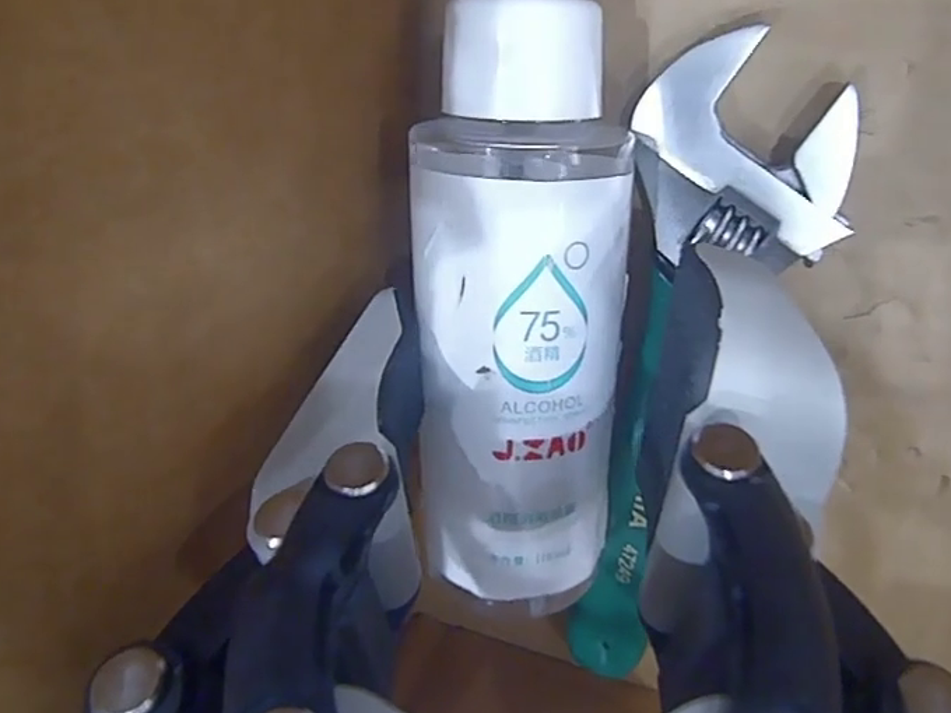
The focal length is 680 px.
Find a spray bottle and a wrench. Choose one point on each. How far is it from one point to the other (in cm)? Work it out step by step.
Spray bottle: at (516, 322), depth ≈ 10.6 cm
Wrench: at (694, 137), depth ≈ 11.6 cm
Offset across the image ≈ 4.4 cm
Depth offset = 11.6 − 10.6 = 1.0 cm
Straight-line distance = √(offset across the image² + depth offset²) = √(4.4² + 1.0²) = 4.5 cm
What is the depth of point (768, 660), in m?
0.065
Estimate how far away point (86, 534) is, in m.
0.084
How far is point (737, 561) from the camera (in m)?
0.075
